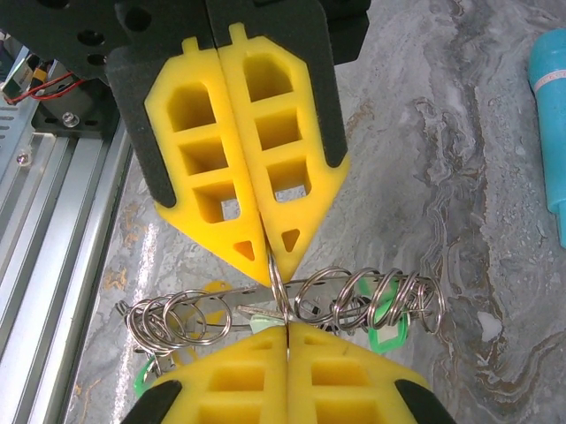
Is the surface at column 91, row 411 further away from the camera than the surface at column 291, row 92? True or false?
true
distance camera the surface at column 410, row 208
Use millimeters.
297mm
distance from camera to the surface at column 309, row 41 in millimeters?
81mm
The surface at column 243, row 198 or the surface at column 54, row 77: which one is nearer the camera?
the surface at column 243, row 198
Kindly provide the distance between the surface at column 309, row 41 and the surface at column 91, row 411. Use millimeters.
251mm
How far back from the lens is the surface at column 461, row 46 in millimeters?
392mm
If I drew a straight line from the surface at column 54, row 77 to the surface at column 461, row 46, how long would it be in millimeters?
429mm
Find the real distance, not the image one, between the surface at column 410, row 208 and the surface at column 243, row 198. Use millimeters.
240mm
